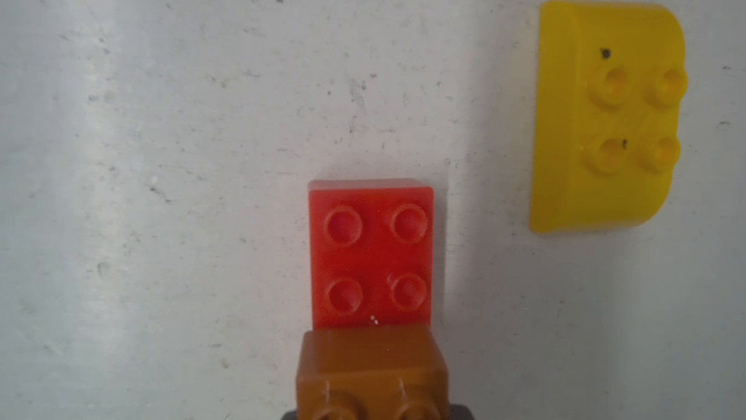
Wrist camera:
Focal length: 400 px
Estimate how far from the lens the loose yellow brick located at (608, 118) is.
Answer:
0.105 m.
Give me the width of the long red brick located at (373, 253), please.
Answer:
0.030 m.
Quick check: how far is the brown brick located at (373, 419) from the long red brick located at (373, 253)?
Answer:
0.033 m.
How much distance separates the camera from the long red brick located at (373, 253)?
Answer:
0.096 m.
